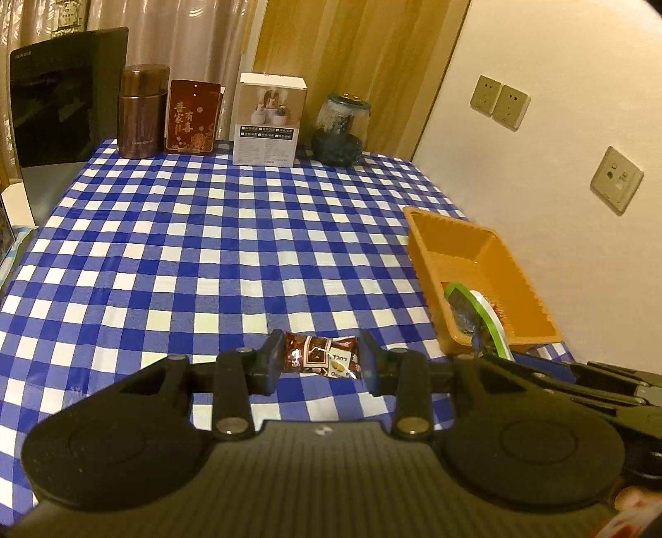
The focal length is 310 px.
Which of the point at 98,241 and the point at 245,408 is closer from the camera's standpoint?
the point at 245,408

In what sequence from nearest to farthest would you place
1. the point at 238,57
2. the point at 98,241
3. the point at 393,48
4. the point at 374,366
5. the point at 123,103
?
1. the point at 374,366
2. the point at 98,241
3. the point at 123,103
4. the point at 393,48
5. the point at 238,57

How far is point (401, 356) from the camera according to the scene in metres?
0.098

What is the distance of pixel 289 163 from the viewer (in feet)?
2.106

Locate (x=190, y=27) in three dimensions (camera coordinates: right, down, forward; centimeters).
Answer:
(-61.3, -109.0, 103.2)

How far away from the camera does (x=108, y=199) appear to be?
1.399 feet

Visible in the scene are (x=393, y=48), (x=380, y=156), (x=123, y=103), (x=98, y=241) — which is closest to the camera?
(x=98, y=241)

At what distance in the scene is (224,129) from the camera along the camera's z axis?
673 millimetres

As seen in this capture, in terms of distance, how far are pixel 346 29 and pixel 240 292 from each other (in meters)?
0.635

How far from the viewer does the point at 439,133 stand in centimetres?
75.9

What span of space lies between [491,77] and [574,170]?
0.318 meters

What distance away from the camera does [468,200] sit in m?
0.678

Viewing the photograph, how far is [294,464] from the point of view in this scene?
0.160ft

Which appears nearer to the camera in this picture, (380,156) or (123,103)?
(123,103)

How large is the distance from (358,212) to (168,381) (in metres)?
0.527

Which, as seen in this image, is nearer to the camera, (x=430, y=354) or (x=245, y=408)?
(x=245, y=408)

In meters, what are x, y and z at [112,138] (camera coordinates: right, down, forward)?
(-0.517, -0.301, 0.590)

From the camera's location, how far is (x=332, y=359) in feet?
0.463

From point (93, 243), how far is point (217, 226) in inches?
7.61

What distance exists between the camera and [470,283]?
1.603 feet

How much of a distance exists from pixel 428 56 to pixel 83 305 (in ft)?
2.955

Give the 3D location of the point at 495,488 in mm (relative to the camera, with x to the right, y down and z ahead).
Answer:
(31, 40, 37)

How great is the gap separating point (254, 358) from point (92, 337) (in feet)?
0.895
